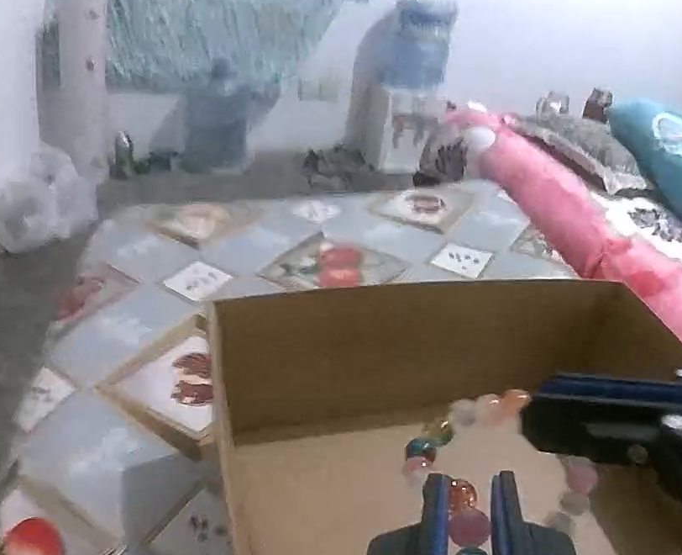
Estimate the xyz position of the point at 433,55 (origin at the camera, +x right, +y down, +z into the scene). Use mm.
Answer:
(320, -893, 1906)

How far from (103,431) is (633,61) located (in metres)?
2.674

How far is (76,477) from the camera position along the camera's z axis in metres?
0.306

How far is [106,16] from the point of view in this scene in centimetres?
167.2

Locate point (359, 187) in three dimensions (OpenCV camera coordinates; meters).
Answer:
(0.065, -0.351, 2.000)

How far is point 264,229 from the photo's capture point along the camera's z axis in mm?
612

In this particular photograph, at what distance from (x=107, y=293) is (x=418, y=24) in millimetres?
1744

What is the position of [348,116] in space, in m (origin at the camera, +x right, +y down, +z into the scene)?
(0.007, -0.702, 2.191)

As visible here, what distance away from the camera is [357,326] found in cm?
32.4

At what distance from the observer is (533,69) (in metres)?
2.111

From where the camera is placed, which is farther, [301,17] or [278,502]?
[301,17]

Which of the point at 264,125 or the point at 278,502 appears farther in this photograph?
the point at 264,125

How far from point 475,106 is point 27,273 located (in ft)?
4.271

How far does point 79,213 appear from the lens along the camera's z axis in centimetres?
164.7

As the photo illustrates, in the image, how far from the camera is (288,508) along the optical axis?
29.8 cm

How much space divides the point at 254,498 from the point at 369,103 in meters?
2.042

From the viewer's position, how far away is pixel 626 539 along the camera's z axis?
0.267m

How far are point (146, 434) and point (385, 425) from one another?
0.175m

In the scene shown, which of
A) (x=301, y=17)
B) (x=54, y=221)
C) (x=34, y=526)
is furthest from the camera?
(x=301, y=17)

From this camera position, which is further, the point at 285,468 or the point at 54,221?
the point at 54,221

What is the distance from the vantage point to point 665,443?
101 millimetres

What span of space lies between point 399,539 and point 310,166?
2129mm

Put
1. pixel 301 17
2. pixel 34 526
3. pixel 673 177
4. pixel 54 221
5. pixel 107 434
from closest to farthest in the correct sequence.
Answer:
pixel 34 526, pixel 107 434, pixel 673 177, pixel 54 221, pixel 301 17
